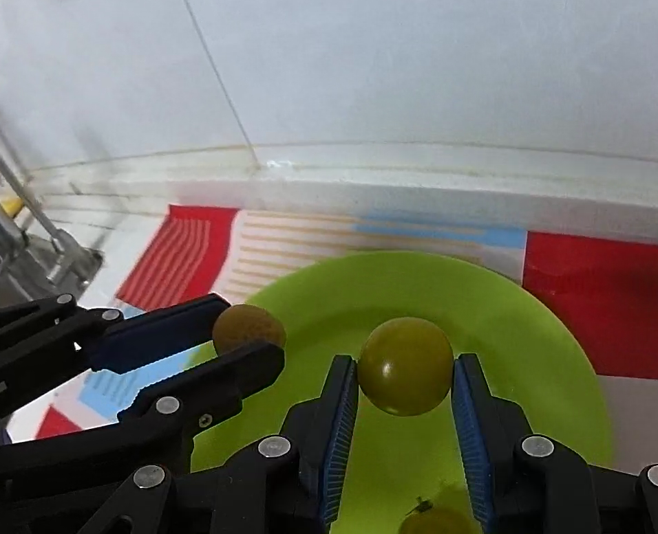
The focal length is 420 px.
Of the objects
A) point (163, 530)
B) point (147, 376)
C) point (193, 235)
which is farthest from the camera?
point (193, 235)

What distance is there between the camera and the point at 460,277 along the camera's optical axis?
21.0 centimetres

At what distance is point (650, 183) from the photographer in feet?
0.558

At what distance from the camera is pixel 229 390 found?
0.125m

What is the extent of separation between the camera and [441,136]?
0.218 meters

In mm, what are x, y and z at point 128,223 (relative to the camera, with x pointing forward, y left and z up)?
(408, 212, 43)

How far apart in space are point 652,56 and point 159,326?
0.758ft

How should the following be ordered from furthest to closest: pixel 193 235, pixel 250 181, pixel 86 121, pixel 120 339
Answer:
pixel 86 121 > pixel 193 235 > pixel 250 181 > pixel 120 339

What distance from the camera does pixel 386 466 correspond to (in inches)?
6.90

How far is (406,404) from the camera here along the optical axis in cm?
10.9

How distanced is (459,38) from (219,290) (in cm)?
21.7

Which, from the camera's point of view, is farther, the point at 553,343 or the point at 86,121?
the point at 86,121

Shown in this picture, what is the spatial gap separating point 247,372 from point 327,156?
170 millimetres

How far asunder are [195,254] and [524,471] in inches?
11.38

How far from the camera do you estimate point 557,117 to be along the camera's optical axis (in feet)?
0.576

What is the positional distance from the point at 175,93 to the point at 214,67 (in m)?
0.050

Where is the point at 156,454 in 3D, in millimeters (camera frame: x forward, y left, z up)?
(95, 46, -47)

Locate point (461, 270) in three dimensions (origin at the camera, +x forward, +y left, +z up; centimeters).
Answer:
(21.1, -6.8, -0.2)

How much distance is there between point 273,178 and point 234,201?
0.158 feet

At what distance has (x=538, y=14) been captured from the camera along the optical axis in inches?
5.55

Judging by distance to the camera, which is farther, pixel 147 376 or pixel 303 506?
pixel 147 376

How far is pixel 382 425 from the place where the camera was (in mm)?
189

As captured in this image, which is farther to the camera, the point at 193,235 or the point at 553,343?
the point at 193,235
